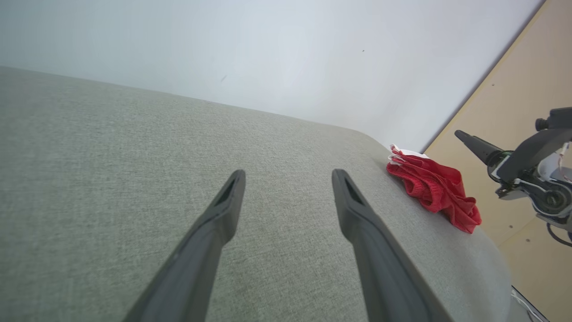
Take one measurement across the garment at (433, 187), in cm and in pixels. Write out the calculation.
Physical size: about 8.1 cm
Endpoints: (422, 206), (446, 166)
Size in the image = sqrt((446 - 422)^2 + (206 - 166)^2) = 47 px
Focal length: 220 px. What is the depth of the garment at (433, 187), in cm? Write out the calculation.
Depth = focal length * physical size / size in the image = 220 * 8.1 / 47 = 37.9 cm
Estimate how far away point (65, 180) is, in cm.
13.1
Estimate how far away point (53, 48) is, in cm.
33.3
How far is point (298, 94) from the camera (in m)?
0.636
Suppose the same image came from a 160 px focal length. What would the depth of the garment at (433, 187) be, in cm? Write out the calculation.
Depth = focal length * physical size / size in the image = 160 * 8.1 / 47 = 27.6 cm
